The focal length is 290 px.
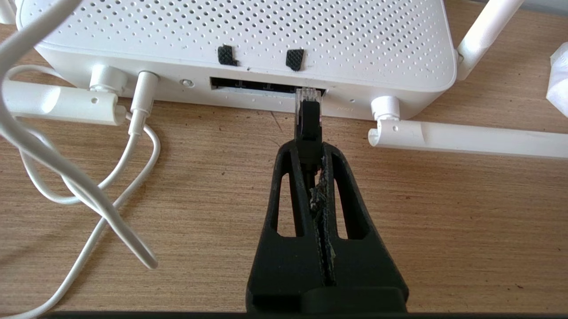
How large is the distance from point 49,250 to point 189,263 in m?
0.064

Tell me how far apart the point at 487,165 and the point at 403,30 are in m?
0.104

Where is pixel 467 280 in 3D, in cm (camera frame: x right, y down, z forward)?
(10.1, 6.5, 15.8)

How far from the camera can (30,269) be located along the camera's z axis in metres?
0.130

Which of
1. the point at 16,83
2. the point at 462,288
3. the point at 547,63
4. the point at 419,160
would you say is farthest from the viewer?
the point at 547,63

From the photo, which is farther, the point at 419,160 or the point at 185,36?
the point at 419,160

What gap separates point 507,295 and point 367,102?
132 mm

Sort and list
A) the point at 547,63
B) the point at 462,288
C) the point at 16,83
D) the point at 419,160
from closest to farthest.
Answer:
the point at 16,83 → the point at 462,288 → the point at 419,160 → the point at 547,63

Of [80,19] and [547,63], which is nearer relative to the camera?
[80,19]

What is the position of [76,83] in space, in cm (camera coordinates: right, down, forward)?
(-11.4, -4.3, 15.7)

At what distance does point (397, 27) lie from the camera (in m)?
0.159

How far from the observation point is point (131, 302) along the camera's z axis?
130 mm

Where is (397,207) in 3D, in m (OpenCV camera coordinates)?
(0.067, 0.026, 0.168)

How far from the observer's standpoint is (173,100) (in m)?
0.166

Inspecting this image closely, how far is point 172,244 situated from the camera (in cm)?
14.1

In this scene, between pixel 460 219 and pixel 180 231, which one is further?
pixel 460 219

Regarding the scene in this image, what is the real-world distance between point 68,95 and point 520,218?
10.08 inches

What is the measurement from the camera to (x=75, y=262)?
130 millimetres

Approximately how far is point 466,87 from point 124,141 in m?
0.226

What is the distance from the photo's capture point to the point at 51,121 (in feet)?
0.495

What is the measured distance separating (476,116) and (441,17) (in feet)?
0.241

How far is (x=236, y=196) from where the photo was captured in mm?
153

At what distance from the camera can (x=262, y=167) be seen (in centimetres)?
16.0
